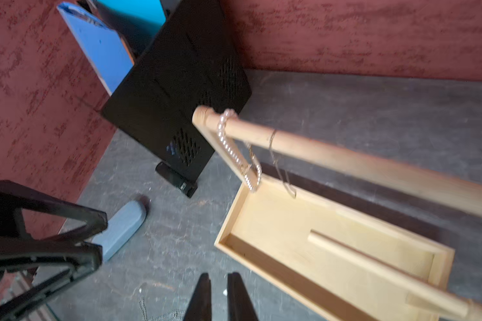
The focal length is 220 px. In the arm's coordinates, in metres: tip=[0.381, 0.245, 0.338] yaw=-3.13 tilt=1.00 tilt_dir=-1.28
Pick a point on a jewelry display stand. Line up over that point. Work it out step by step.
Jewelry display stand: at (363, 285)
Going straight down, the gripper lands at: (294, 285)
Offset right in the picture ≈ 0.099 m
Offset up in the picture ≈ 0.001 m
Picture right, in the arm's axes = (cos(yaw), sin(yaw)) = (cos(-3.13), sin(-3.13)) = (-1.000, -0.012)
Picture up, in the arm's axes = (-sin(yaw), cos(yaw)) = (0.012, -1.000)
Move = offset right * picture right + offset up * picture up = 0.099 * (-1.000, -0.012) + 0.001 * (0.012, -1.000) = (-0.099, -0.002) m
Target = tip + move = (0.381, 0.245) + (-0.099, -0.002) = (0.282, 0.243) m
Length of the move = sqrt((-0.099)^2 + (-0.002)^2) = 0.099 m
Lined up already (within 0.02 m)? 0.099 >= 0.02, so no
